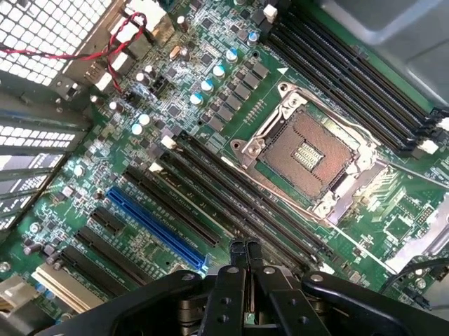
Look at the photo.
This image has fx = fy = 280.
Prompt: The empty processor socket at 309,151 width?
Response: Approx. 0.058 m.

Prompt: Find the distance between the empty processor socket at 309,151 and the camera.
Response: Approx. 0.210 m.

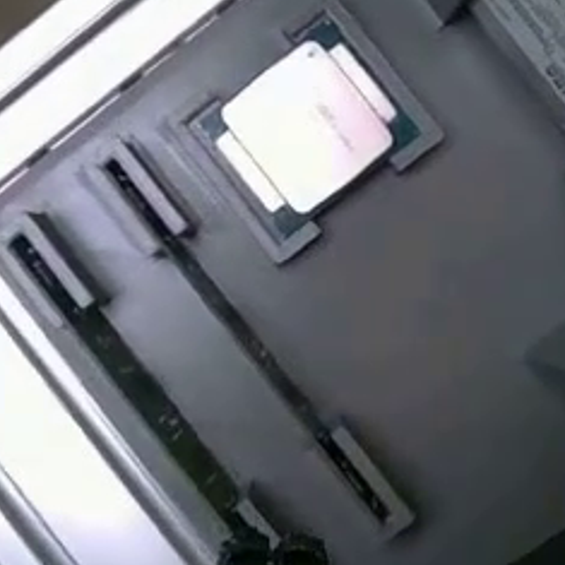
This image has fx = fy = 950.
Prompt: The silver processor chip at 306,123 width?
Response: Approx. 0.049 m.

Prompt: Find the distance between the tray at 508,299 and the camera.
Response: Approx. 0.296 m.

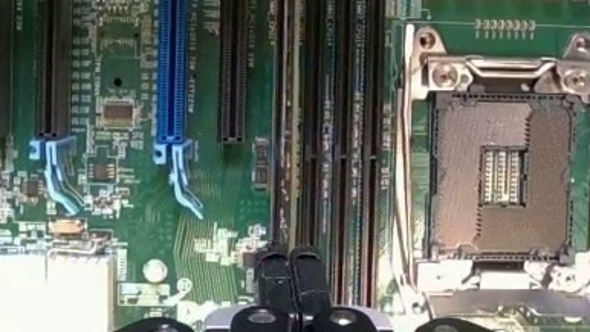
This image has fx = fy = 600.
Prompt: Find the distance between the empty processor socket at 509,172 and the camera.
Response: Approx. 0.210 m.

